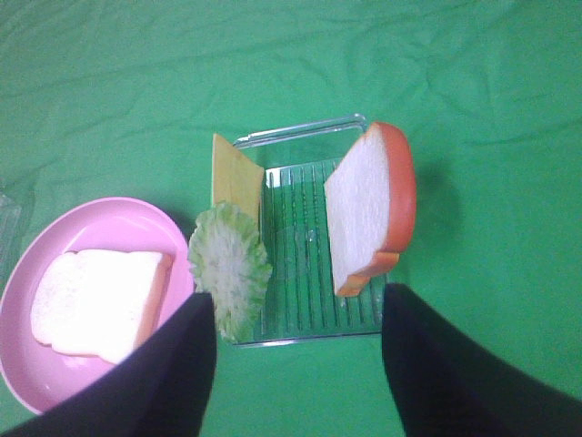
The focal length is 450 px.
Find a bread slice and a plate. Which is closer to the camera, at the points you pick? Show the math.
Bread slice: pixel (370, 190), depth ≈ 32.7 cm
Plate: pixel (41, 377), depth ≈ 42.7 cm
Depths: 32.7 < 42.7
Closer to the camera: bread slice
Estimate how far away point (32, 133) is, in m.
0.597
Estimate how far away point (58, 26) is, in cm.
68.3
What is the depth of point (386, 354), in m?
0.115
